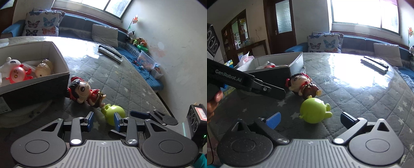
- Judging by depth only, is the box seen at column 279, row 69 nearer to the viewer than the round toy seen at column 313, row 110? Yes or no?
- no
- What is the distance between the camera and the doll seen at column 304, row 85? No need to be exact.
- Maybe 226 millimetres.
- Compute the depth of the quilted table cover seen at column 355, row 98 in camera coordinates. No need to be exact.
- Around 236 millimetres.
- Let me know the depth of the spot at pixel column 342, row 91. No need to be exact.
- I'd estimate 265 millimetres.
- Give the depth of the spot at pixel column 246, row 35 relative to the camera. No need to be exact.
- I'd say 2428 millimetres.
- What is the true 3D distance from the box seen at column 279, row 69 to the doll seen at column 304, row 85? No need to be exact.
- About 91 millimetres.
